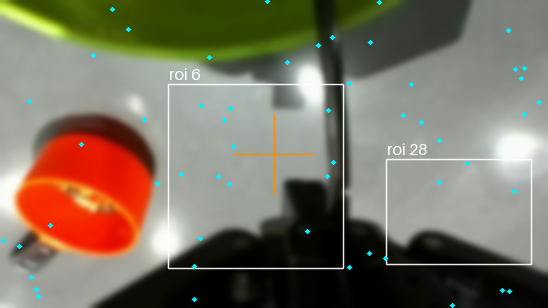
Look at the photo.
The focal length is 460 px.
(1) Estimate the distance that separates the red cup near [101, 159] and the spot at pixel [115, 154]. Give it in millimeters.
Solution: 8 mm
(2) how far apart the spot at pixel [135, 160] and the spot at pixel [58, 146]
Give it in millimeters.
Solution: 37 mm
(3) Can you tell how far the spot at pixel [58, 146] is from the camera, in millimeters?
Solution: 208 mm
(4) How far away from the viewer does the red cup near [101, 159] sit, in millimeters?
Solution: 203 mm
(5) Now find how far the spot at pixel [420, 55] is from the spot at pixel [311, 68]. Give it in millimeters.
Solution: 50 mm
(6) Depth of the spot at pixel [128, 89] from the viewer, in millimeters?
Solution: 216 mm
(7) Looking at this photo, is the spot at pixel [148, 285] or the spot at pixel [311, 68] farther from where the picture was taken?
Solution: the spot at pixel [311, 68]
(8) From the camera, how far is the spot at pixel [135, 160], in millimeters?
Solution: 219 mm
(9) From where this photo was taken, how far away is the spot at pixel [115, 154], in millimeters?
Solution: 210 mm
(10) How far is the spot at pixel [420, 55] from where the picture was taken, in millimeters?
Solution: 220 mm
